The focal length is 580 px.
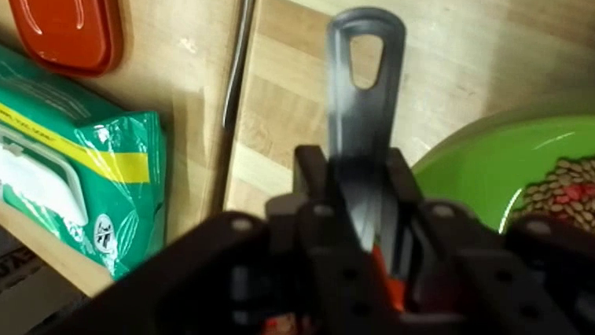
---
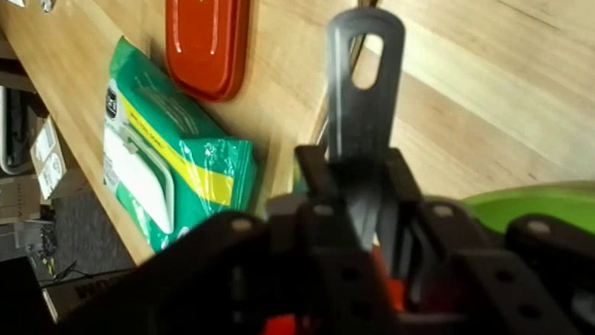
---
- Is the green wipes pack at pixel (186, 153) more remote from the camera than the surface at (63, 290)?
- Nope
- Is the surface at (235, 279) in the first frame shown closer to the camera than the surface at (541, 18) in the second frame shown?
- Yep
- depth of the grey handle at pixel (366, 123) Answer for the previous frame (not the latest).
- 15.5 cm
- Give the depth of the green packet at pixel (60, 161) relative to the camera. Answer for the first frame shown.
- 41.3 cm
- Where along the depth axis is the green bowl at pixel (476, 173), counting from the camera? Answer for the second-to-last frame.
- 26.7 cm
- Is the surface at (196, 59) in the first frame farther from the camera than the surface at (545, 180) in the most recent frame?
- Yep
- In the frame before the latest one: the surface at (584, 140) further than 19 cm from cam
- Yep
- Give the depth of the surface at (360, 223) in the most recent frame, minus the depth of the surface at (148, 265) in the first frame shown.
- 6.4 cm
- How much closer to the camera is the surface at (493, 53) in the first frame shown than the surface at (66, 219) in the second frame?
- 314.4 cm
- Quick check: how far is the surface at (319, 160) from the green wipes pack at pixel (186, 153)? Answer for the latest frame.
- 28.1 cm
